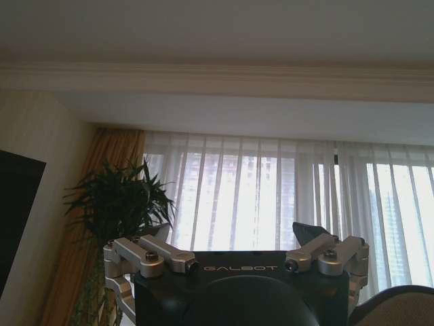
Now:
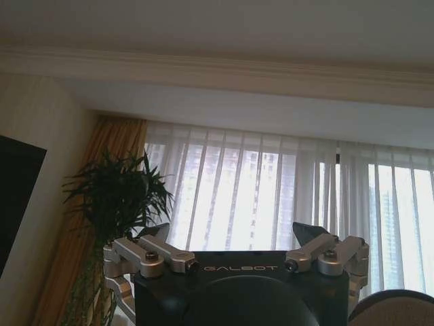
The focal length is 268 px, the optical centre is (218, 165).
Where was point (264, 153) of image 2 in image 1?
[262, 158]
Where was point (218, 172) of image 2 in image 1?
[217, 179]
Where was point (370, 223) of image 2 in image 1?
[372, 222]
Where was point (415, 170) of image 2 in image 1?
[413, 167]
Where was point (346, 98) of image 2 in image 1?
[341, 97]
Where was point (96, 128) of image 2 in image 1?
[94, 140]
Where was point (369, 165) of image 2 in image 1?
[368, 164]
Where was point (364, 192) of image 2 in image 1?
[364, 191]
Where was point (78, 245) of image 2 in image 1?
[80, 258]
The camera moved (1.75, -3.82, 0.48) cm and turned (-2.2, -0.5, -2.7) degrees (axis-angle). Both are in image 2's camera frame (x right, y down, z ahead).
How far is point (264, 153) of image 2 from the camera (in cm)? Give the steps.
Same point in image 1: (262, 158)
Lens distortion: small
Corrected for the turn = (262, 158) rotated by (2.2, 0.5, 2.7) degrees = (265, 150)
Shift in y = 150 - 153 = -3 px, too small to triangulate
Depth ~ 269.4 cm
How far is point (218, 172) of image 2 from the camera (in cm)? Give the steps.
Same point in image 1: (217, 179)
Lens distortion: small
Corrected for the turn = (217, 179) rotated by (2.2, 0.5, 2.7) degrees = (219, 169)
Shift in y = 169 - 172 = -3 px, too small to triangulate
Depth ~ 265.9 cm
